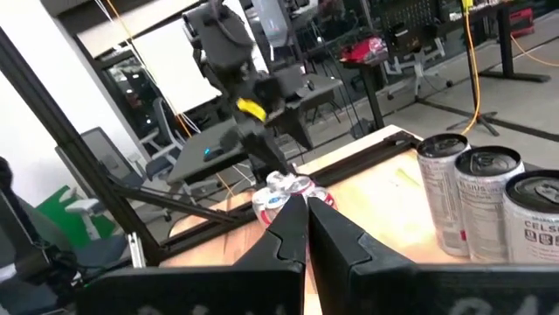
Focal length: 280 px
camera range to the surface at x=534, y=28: 3.606 meters
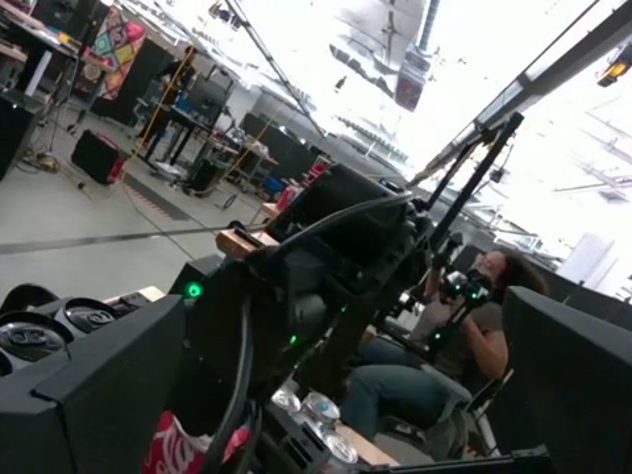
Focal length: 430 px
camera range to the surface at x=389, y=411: 1.903 meters
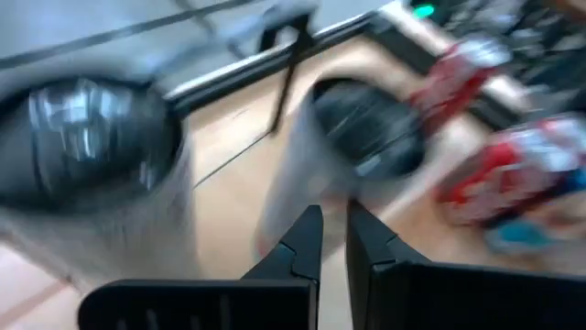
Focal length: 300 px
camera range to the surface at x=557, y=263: 0.335 meters
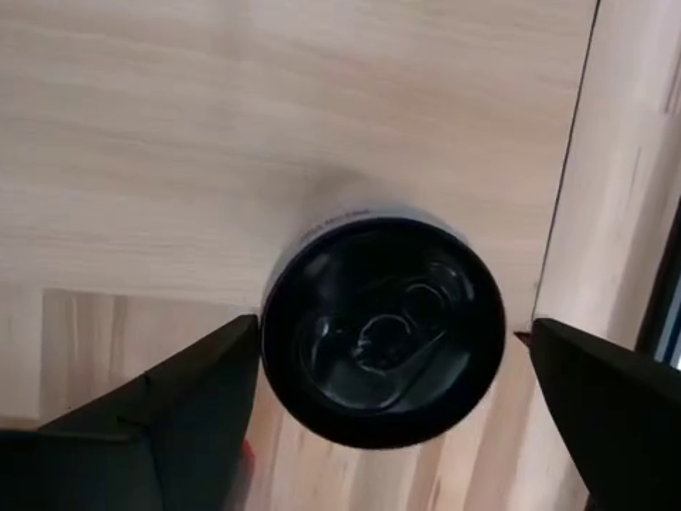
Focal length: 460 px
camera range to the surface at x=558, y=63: 0.243 meters
